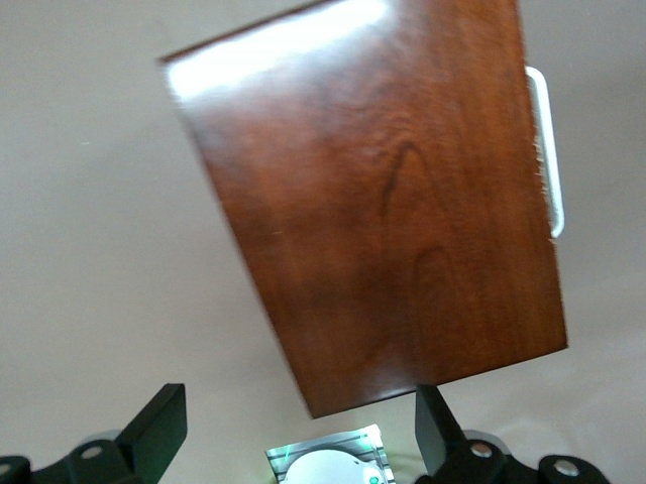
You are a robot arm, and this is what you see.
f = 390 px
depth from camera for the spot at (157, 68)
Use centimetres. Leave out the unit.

47.4

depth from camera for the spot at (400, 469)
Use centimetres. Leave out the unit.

67.5

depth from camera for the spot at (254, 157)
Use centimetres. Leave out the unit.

30.5

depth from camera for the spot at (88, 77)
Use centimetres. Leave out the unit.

47.6

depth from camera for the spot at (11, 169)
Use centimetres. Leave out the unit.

51.1

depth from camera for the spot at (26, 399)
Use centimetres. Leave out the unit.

62.5

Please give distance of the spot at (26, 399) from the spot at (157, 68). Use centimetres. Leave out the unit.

56.3

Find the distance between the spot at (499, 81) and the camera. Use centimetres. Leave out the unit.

28.8

